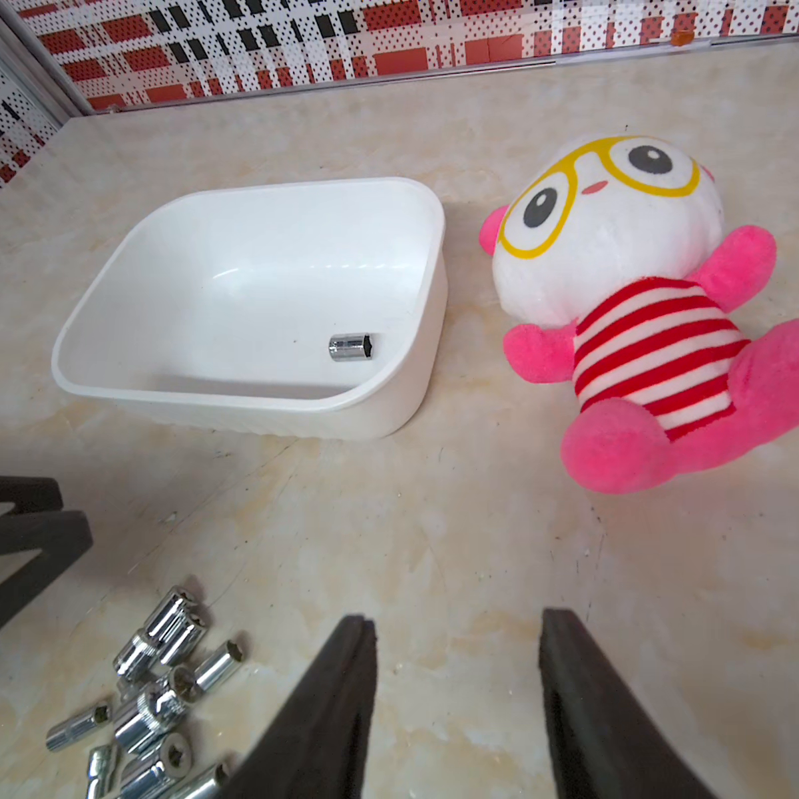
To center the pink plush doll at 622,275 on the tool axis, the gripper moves 7.9 cm right and 4.1 cm up.
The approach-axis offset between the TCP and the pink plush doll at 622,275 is 14.7 cm.
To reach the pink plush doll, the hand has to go right.
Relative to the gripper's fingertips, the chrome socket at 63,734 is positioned 19.6 cm left, 15.6 cm down and 6.6 cm forward.
